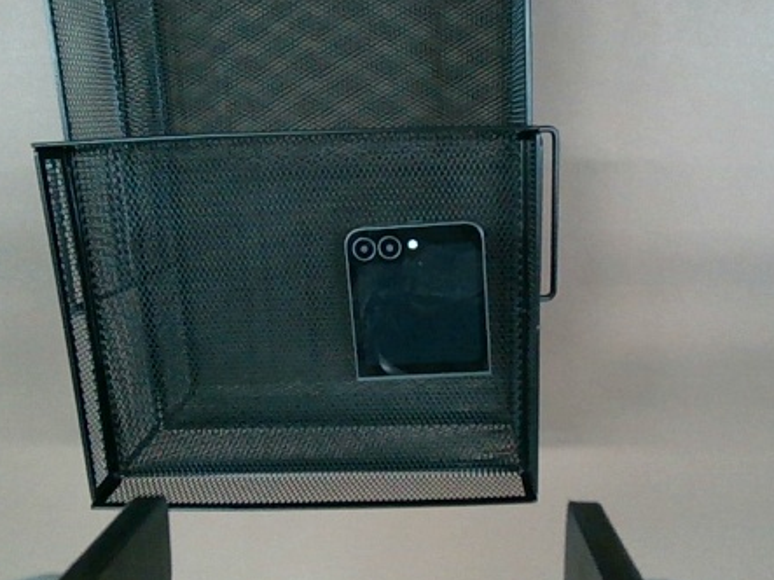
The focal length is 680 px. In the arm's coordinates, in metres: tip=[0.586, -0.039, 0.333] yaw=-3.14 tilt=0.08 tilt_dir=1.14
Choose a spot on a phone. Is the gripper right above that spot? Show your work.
Phone: pixel (416, 276)
Spot straight below the gripper: (406, 316)
Offset right in the picture ≈ 0.005 m
Offset up in the picture ≈ 0.021 m
Picture right, in the arm's axes = (cos(yaw), sin(yaw)) = (cos(-3.14), sin(-3.14)) = (-1.000, -0.002)
Picture up, in the arm's axes = (-sin(yaw), cos(yaw)) = (0.002, -1.000)
Move = offset right * picture right + offset up * picture up = 0.005 * (-1.000, -0.002) + 0.021 * (0.002, -1.000) = (-0.005, -0.021) m
New position = tip + move = (0.586, -0.039) + (-0.005, -0.021) = (0.581, -0.060) m
Length of the move = sqrt((-0.005)^2 + (-0.021)^2) = 0.022 m
Lined up (within 0.02 m)? 0.022 >= 0.02, so no
